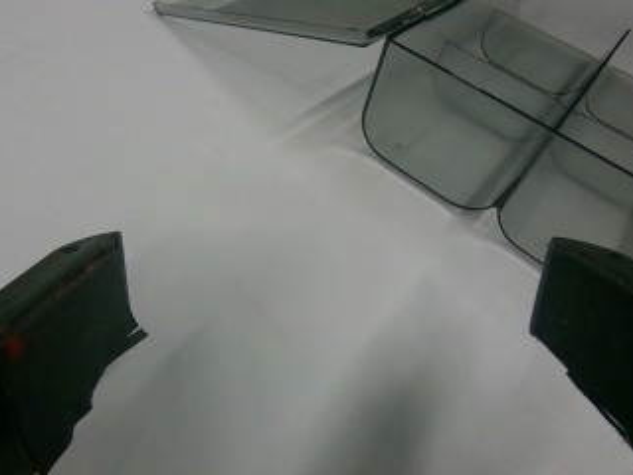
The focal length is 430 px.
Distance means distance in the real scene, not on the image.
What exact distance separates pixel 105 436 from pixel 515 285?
131 mm

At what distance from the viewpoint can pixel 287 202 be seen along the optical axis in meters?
0.151

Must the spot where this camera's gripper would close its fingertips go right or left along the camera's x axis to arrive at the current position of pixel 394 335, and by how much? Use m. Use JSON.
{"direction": "right", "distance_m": 0.020}

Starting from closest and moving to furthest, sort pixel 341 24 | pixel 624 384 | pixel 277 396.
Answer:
pixel 624 384 → pixel 277 396 → pixel 341 24

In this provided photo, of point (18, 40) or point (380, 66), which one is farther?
point (18, 40)

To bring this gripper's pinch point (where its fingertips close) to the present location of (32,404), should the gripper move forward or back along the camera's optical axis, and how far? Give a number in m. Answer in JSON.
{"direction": "back", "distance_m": 0.055}

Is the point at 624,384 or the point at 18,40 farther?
the point at 18,40

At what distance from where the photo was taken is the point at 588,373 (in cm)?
7.0

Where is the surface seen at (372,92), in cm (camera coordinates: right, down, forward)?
(2.0, -5.3, 15.7)

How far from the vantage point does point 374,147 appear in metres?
0.172

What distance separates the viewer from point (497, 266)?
15.3cm

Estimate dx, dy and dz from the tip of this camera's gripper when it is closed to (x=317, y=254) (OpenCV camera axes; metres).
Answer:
(-0.003, -0.002, 0.026)

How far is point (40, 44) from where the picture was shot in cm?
17.6

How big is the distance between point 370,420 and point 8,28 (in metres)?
0.214

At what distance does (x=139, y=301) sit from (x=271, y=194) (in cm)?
5.8

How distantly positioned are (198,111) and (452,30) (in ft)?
0.383

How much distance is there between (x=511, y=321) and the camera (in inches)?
5.50

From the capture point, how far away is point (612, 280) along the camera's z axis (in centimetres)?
6.6

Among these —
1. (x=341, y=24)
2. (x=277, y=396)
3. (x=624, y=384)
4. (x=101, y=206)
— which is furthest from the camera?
(x=341, y=24)

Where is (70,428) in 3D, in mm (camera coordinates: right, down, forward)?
(-41, 32, 68)

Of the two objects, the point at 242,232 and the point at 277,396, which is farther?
the point at 242,232

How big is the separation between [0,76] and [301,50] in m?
0.132

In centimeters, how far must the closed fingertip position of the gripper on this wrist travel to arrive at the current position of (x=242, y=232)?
3.8

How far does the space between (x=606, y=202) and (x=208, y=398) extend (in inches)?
4.92

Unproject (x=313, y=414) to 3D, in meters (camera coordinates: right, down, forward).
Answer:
(-0.001, 0.045, 0.109)

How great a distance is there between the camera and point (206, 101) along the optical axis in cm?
17.5

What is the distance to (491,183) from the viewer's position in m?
0.150
